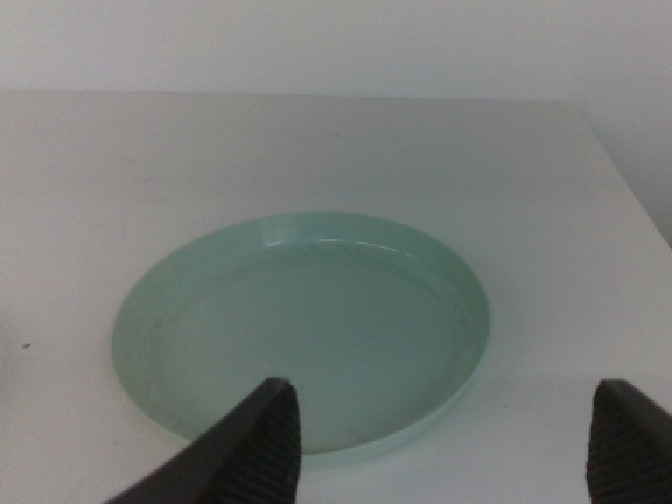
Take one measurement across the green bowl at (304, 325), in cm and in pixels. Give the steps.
Actual size ≈ 18.8 cm
Edge pixels: (114, 333), (489, 333)
Apparent size = 489 - 114 = 375 px
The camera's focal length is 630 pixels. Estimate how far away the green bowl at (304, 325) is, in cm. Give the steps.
Depth = focal length * actual size / apparent size = 630 * 18.8 / 375 = 31.6 cm
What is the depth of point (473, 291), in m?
0.349
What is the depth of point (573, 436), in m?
0.284
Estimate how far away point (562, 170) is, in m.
0.506
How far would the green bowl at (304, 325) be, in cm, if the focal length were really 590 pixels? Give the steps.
Depth = focal length * actual size / apparent size = 590 * 18.8 / 375 = 29.6 cm
